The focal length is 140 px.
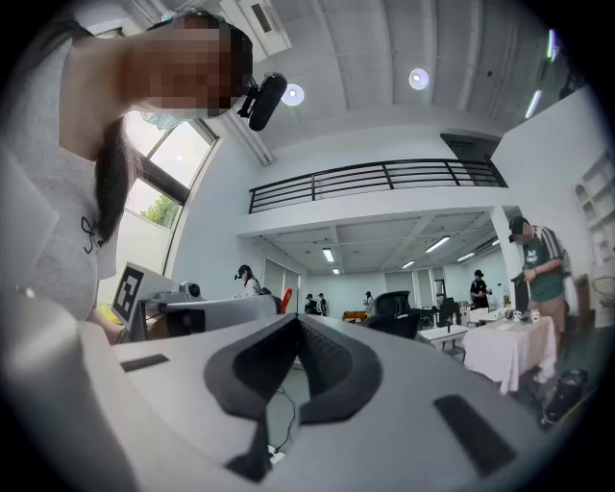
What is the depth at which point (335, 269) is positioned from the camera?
17.159 feet

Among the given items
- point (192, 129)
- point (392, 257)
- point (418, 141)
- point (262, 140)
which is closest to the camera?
point (192, 129)

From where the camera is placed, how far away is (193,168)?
232.5 cm

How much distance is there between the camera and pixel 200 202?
2.18 meters

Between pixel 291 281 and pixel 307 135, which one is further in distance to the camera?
pixel 291 281

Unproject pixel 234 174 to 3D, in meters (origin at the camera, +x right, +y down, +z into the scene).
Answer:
(-1.556, -1.645, 2.990)

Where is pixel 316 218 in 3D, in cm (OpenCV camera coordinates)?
(24.9, -47.0, 250.4)

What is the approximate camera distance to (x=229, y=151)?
279.3 centimetres

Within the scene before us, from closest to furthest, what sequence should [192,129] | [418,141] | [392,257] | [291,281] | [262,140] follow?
1. [192,129]
2. [418,141]
3. [262,140]
4. [392,257]
5. [291,281]

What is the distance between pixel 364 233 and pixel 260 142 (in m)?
3.53

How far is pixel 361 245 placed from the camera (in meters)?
3.79

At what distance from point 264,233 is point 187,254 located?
1.49 meters

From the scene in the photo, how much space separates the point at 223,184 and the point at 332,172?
91.32 inches

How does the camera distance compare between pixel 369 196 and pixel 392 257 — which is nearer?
pixel 369 196

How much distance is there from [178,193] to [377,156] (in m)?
4.04

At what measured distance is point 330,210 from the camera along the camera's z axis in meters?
2.45

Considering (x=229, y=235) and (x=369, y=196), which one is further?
(x=229, y=235)

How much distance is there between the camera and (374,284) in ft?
15.24

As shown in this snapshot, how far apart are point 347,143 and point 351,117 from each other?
72.3 cm

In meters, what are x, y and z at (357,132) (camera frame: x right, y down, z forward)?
(1.459, -2.977, 3.104)

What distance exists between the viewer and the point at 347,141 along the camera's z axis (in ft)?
10.32

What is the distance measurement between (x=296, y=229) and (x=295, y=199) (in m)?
0.72

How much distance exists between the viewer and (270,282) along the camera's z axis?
14.278 ft
